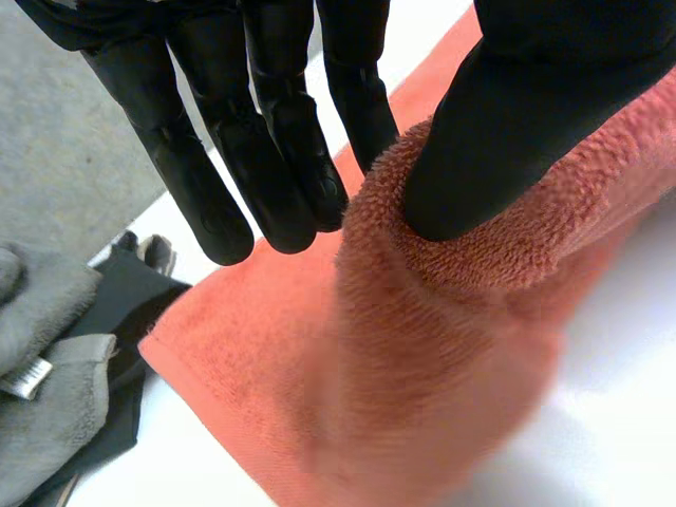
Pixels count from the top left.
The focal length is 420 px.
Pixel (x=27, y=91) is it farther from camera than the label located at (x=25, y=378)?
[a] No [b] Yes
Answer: [b]
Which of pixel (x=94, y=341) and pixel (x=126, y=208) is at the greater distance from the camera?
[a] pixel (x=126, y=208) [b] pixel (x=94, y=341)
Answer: [a]
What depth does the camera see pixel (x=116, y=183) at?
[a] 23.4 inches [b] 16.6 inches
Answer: [a]
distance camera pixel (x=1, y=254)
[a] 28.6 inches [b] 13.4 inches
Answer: [b]
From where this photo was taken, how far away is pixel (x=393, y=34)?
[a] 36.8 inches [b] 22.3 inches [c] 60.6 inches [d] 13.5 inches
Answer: [b]
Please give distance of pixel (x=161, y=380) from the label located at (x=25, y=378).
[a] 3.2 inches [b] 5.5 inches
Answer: [a]
